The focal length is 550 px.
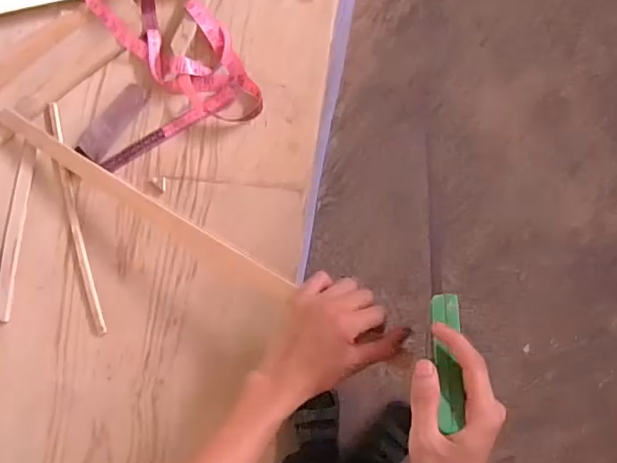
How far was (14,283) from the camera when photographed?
64.2 cm

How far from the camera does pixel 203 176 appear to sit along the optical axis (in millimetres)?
638

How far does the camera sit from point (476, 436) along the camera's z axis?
1.237 feet

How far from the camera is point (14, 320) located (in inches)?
25.05

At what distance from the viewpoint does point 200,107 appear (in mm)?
643

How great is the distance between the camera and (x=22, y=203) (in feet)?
2.136

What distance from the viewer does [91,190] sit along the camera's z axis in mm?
643

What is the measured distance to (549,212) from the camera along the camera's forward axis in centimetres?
143.3

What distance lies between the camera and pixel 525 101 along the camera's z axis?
1.437m
